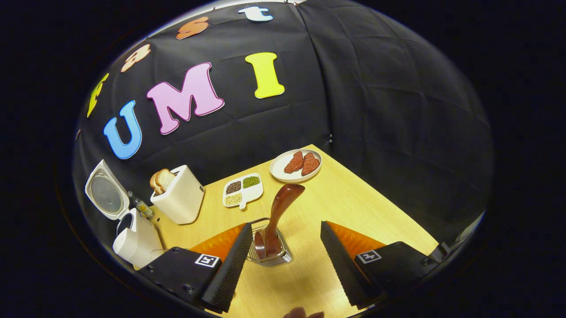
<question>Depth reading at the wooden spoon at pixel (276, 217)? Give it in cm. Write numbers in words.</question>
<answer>twenty centimetres</answer>
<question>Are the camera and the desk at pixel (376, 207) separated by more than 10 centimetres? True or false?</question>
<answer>true</answer>
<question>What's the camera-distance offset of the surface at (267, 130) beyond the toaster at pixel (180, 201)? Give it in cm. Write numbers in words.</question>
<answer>thirty-five centimetres</answer>
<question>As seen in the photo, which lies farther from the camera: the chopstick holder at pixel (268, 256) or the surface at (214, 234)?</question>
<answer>the surface at (214, 234)</answer>
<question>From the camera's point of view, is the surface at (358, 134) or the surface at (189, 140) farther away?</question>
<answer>the surface at (358, 134)</answer>
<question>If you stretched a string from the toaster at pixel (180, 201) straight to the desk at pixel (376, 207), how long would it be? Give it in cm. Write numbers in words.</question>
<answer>fifty-eight centimetres</answer>
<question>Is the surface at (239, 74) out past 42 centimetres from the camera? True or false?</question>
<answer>true</answer>
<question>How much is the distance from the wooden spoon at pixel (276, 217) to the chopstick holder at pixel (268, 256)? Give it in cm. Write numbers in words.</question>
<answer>seven centimetres</answer>
